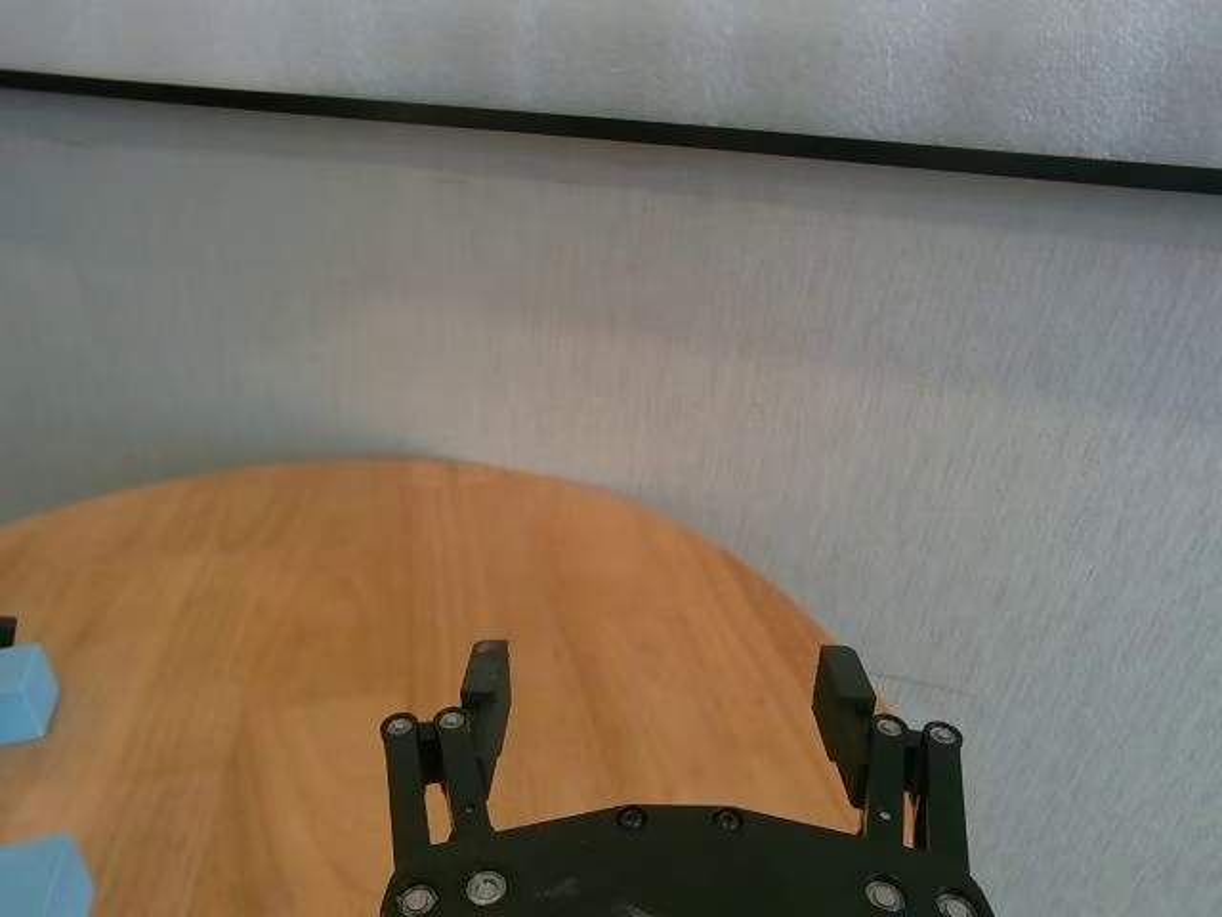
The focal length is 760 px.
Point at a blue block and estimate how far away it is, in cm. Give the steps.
Position in the image: (27, 679)
Edge pixels: (29, 644), (29, 740)
Span in the image = 740 - 644 = 96 px
True span ≈ 4.1 cm
Distance = focal length * true span / span in the image = 760 * 4.1 / 96 = 32.5 cm
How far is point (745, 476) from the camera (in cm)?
51.8
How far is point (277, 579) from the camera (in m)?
0.440
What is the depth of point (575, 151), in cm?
45.1
